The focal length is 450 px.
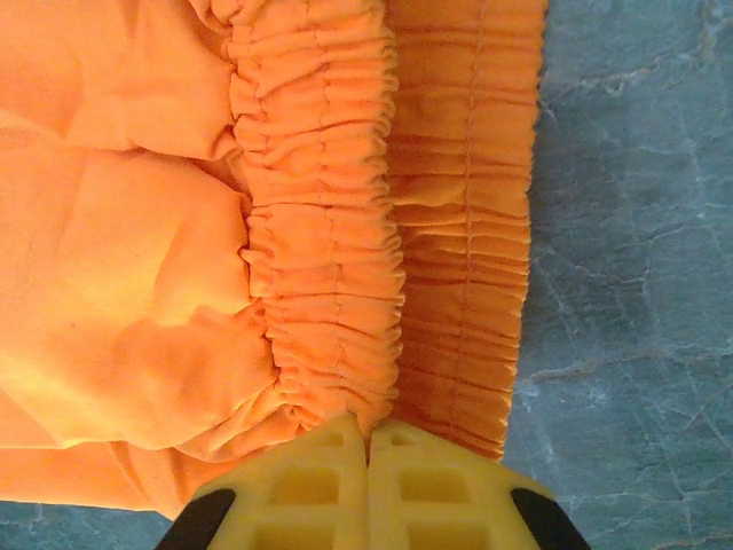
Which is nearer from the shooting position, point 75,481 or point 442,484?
point 442,484

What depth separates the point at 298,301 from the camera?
101 mm

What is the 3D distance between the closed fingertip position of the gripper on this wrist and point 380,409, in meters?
0.007

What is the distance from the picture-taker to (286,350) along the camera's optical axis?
106mm

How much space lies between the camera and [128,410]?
11.9 cm

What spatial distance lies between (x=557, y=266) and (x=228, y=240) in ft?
0.264

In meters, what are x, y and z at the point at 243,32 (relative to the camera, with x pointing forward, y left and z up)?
(0.097, 0.028, 0.052)

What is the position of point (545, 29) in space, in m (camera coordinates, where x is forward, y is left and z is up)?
(0.096, -0.038, 0.052)

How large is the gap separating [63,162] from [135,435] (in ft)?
0.251

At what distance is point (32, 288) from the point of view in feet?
0.381

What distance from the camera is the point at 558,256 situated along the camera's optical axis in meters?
0.108

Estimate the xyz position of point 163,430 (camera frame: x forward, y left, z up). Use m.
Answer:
(0.119, 0.056, -0.043)

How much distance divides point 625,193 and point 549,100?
1.06 inches

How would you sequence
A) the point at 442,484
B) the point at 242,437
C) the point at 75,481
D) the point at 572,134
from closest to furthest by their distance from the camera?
the point at 442,484 → the point at 572,134 → the point at 242,437 → the point at 75,481

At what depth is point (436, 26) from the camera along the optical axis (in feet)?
0.317

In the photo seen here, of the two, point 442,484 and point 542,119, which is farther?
point 542,119

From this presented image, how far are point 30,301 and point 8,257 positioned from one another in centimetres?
1.3

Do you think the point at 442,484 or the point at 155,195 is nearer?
the point at 442,484

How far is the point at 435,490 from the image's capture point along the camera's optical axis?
0.072 metres

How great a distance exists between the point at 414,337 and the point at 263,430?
0.169 ft

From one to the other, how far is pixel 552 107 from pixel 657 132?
0.87 inches

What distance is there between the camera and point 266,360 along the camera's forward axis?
11.4cm

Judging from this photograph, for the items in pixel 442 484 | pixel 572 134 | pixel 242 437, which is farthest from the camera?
pixel 242 437

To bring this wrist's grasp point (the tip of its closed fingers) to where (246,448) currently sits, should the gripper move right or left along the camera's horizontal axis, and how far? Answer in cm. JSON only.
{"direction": "left", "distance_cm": 3.6}

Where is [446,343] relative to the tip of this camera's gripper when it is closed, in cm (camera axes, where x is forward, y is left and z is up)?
(1.6, -1.8, 1.8)

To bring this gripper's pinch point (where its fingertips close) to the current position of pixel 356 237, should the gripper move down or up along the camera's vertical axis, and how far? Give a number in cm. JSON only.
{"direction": "up", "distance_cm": 4.2}

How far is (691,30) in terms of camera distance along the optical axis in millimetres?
88
